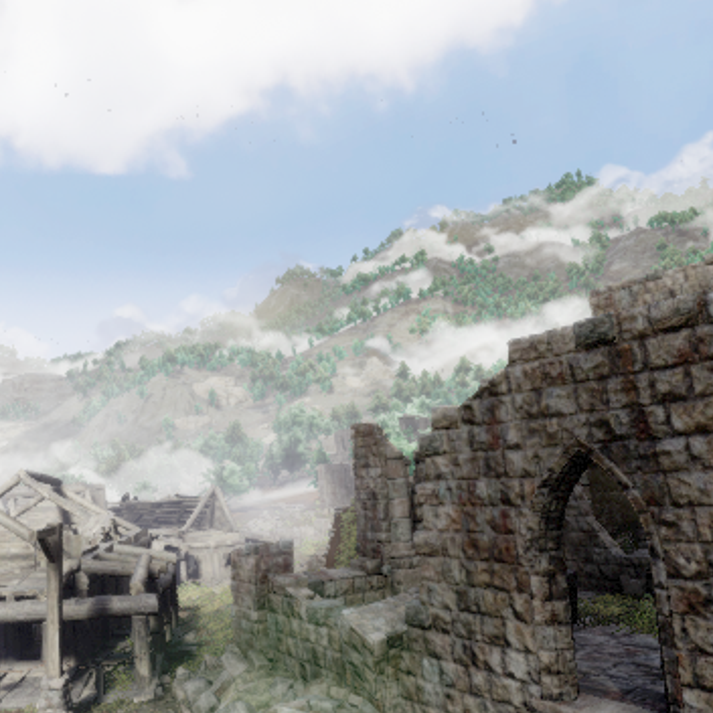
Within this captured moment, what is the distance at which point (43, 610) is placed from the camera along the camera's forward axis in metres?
16.1

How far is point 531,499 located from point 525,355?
7.82ft

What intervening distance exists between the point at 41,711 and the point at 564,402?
13070mm

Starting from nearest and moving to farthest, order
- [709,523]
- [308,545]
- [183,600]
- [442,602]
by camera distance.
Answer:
[709,523], [442,602], [183,600], [308,545]

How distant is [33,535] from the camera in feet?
43.4

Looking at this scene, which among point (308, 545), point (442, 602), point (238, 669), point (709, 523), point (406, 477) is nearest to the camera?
point (709, 523)

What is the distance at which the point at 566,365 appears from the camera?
1080cm

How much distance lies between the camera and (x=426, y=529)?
1265cm

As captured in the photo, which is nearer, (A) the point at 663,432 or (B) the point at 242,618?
(A) the point at 663,432

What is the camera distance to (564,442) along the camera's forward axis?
10.7 m

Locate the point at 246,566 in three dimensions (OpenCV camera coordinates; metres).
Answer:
(-3.06, 5.78, 17.02)

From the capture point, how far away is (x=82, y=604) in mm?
16336

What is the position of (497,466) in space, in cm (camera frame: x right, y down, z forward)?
(236, 199, 1158)

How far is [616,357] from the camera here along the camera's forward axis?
402 inches

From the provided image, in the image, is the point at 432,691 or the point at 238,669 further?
the point at 238,669

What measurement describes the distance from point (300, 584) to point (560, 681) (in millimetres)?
7642

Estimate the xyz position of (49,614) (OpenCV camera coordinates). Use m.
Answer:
(-7.26, 6.15, 14.07)

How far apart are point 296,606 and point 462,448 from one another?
670 centimetres

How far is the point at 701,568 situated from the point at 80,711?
14.3m

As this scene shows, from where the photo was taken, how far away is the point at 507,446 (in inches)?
451

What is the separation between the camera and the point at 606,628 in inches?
608

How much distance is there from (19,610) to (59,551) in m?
3.29
